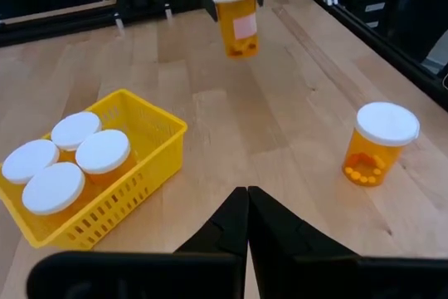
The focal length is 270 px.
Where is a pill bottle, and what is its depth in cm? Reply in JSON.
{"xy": [387, 124], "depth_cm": 20.7}
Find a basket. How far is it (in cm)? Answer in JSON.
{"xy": [153, 129], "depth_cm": 29.1}
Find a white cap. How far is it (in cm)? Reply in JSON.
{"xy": [35, 154], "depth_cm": 22.3}
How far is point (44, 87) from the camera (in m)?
0.44
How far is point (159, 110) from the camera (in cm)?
26.6
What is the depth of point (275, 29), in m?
0.48
